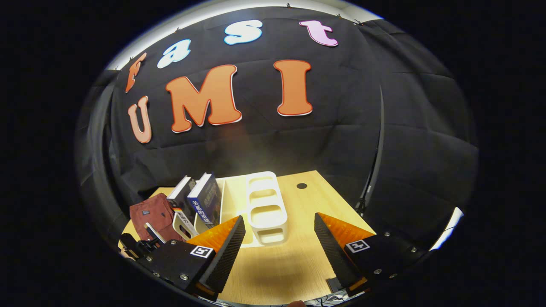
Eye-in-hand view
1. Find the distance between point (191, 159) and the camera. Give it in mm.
620 millimeters
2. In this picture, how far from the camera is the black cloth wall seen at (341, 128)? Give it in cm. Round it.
65 centimeters
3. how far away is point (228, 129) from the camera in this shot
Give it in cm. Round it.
57 centimeters
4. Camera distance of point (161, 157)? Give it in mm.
584 millimeters
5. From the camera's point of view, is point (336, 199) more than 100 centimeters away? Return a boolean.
false
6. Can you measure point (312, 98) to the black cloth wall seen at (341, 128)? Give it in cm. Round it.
25 centimeters
